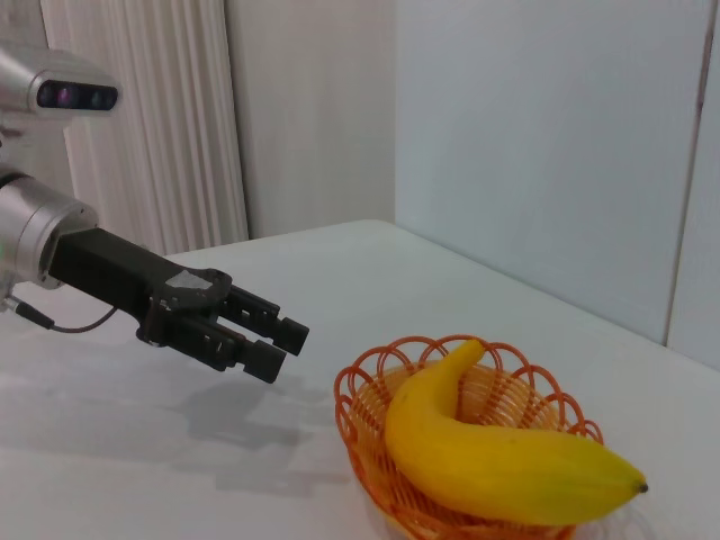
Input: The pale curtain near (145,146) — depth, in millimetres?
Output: 1777mm
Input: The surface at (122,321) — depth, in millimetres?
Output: 587mm
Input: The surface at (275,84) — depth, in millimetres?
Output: 1608mm
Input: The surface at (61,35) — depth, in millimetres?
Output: 1546mm
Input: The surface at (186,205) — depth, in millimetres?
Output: 1937mm
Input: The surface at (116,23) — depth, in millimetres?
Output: 1586mm
